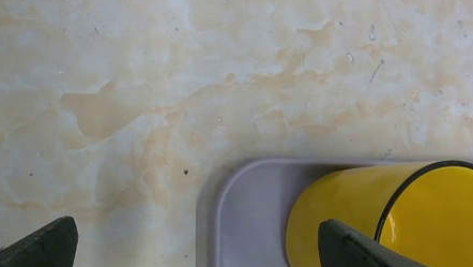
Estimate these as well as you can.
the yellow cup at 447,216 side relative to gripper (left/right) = Right.
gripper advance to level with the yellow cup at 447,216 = 4.7 cm.
